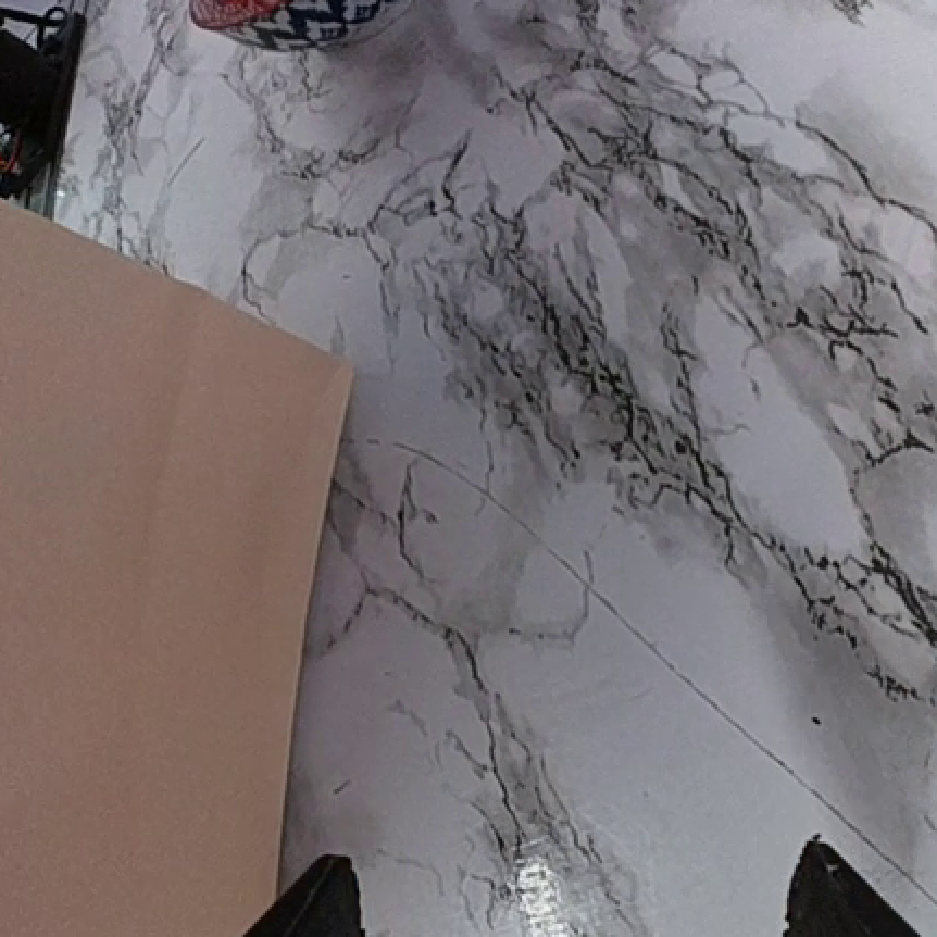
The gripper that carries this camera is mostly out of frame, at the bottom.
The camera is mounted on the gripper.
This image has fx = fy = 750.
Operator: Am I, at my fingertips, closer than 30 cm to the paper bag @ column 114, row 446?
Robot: yes
